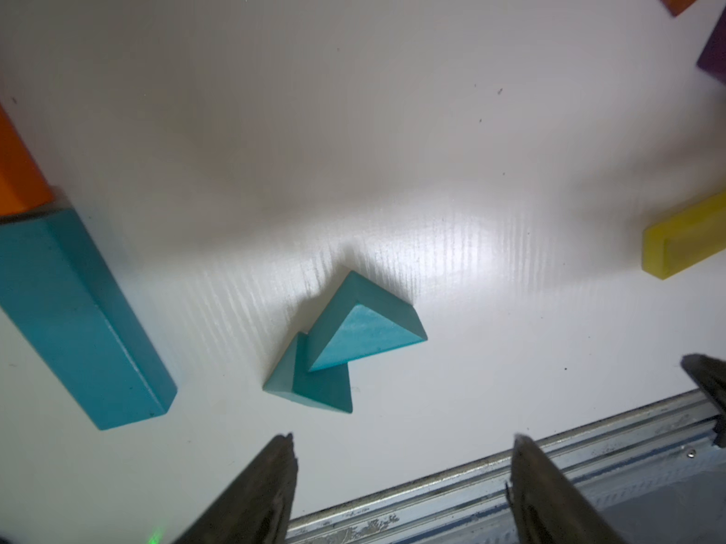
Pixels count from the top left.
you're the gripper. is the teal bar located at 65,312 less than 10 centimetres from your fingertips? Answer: No
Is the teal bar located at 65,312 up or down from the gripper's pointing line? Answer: Up
